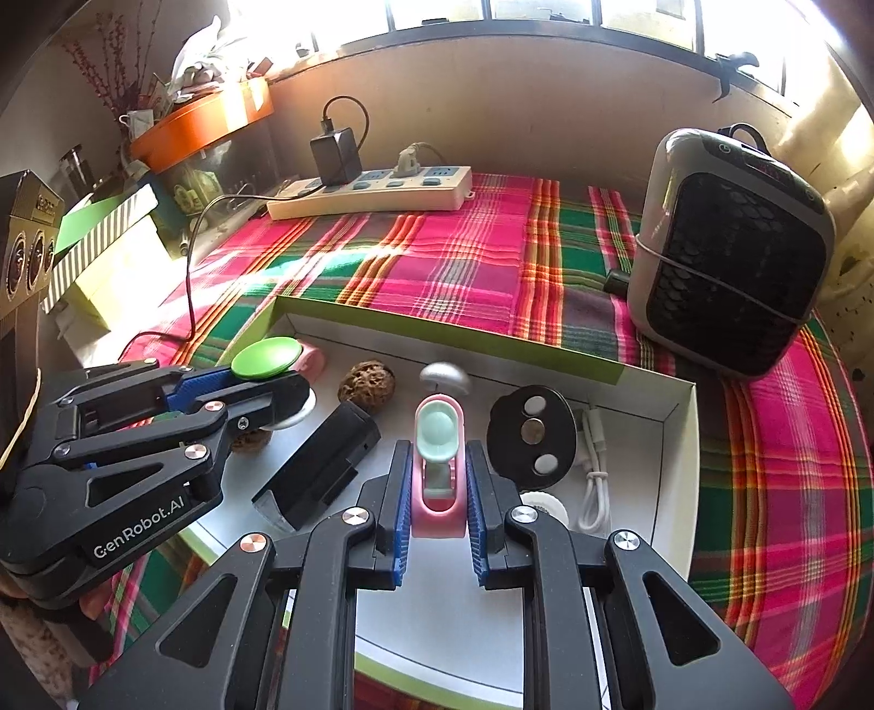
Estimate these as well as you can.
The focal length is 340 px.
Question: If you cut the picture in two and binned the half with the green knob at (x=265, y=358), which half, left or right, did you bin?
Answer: left

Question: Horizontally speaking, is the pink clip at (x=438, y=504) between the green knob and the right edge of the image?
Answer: yes

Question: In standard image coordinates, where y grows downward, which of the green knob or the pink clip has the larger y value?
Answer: the pink clip

